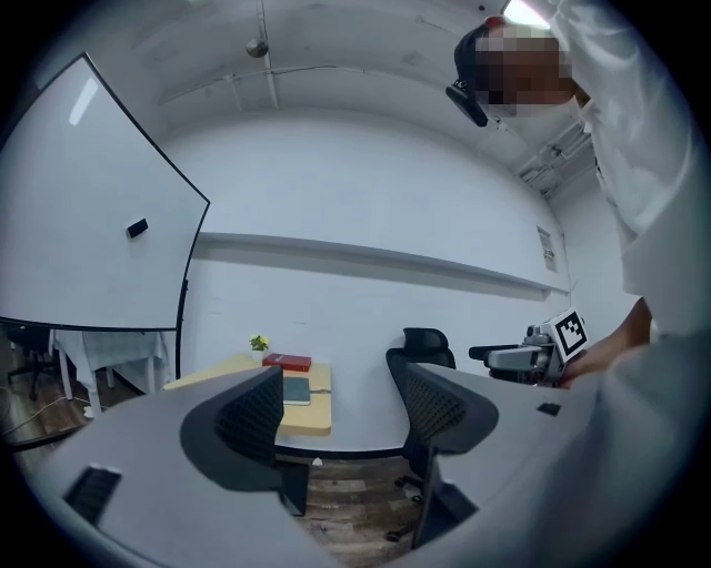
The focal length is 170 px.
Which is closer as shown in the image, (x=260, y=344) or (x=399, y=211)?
(x=260, y=344)

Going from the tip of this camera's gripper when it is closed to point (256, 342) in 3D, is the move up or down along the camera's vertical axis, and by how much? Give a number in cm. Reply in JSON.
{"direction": "down", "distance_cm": 27.3}

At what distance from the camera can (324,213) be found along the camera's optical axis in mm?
990

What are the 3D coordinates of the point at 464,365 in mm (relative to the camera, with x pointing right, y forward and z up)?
(870, 1086, -631)

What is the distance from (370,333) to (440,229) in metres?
0.877

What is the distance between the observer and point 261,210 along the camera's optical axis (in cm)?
94.7

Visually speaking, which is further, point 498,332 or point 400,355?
point 498,332

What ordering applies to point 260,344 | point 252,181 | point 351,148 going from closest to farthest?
point 260,344 < point 252,181 < point 351,148

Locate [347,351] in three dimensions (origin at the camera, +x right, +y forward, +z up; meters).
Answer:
(-0.034, 1.011, -0.420)

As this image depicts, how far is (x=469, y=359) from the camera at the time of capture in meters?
1.098

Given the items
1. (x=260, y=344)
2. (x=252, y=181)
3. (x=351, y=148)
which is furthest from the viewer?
(x=351, y=148)

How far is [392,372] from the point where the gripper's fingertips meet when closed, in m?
0.835

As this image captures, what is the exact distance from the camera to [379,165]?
3.708 feet

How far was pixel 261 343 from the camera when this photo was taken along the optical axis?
849mm

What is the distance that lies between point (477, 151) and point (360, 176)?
1694mm

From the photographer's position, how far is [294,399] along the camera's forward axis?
19.65 inches

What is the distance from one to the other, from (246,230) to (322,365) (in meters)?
0.958

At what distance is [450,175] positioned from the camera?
1.227 metres

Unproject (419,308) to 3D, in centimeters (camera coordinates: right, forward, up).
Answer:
(46.5, 111.7, -17.1)

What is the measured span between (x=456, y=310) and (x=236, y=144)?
2325 millimetres

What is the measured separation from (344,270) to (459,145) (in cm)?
194.4

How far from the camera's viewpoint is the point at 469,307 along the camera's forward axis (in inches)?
46.21

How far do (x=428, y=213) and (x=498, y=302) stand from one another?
102.4 centimetres

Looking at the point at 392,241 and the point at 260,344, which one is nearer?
the point at 260,344

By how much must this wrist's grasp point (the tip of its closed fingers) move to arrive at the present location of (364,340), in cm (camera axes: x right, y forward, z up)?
(7.0, 92.6, -30.2)

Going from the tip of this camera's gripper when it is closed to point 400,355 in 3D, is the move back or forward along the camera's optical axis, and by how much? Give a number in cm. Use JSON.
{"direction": "forward", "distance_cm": 78.2}

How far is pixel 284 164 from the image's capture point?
1.040 metres
